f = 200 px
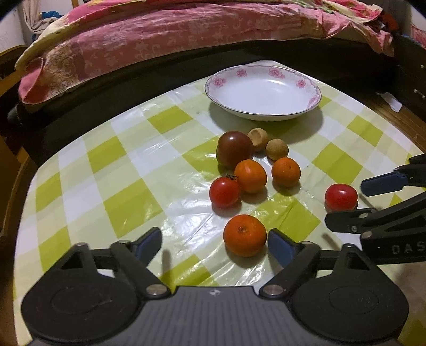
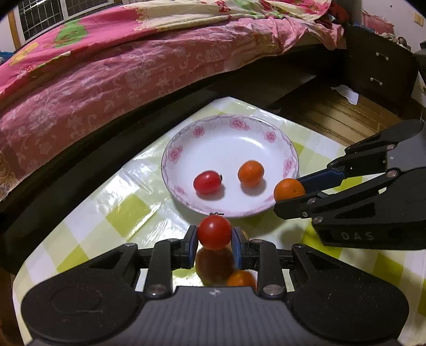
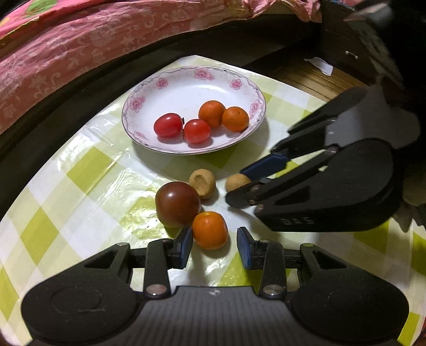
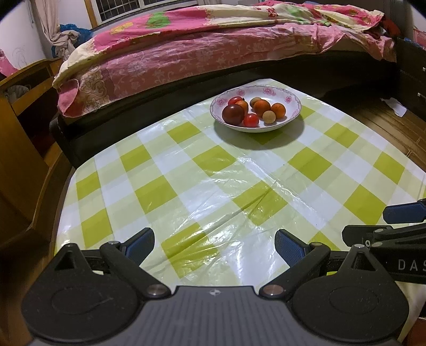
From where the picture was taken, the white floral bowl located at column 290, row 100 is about 14.6 in away.
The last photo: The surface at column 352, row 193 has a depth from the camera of 9.2 in.
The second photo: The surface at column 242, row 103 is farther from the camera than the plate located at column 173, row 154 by 4.0 in.
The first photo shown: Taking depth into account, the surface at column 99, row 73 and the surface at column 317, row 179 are 15.0 in apart.
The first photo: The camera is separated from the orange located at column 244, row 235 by 5.7 in.
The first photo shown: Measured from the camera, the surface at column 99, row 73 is 10.7 in away.
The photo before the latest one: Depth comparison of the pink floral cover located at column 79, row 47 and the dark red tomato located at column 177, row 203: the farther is the pink floral cover.
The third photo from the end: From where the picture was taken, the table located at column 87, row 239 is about 8.8 in away.
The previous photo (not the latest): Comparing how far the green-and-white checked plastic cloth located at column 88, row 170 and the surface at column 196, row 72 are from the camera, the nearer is the green-and-white checked plastic cloth located at column 88, row 170.
